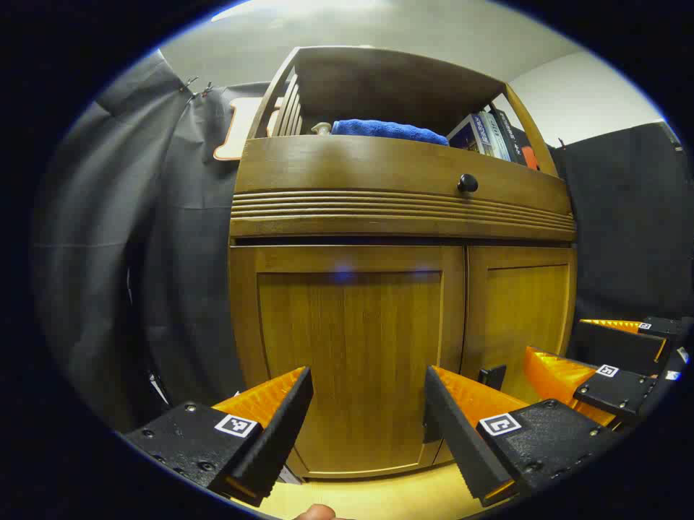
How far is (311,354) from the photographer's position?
0.787 ft

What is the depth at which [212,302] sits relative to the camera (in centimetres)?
55.6

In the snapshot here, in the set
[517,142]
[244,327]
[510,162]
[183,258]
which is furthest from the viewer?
[183,258]

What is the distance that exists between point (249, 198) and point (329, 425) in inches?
13.45

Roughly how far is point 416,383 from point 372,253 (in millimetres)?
196

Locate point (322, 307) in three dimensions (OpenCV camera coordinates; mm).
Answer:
(-27, 57, 242)

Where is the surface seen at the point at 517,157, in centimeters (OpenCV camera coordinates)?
(37.6, -27.0, 36.5)

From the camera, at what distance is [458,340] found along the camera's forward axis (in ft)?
0.81

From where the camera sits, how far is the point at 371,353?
24.5cm

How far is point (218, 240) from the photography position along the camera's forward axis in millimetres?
574

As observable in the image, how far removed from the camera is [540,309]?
0.790 ft

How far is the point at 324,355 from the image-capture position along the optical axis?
0.24 m

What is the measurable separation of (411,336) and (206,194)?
0.67m

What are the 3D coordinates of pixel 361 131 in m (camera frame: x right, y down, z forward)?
(0.015, -0.205, 0.280)

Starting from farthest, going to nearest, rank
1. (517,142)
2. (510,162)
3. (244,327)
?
(517,142) > (510,162) > (244,327)

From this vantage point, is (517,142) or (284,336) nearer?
(284,336)

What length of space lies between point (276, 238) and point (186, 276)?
488mm

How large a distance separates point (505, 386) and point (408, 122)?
82.7 centimetres

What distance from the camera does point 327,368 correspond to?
241 millimetres

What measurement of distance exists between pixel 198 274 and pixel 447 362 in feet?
2.07

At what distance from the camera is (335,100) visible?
531mm

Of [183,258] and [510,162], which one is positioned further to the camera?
[183,258]
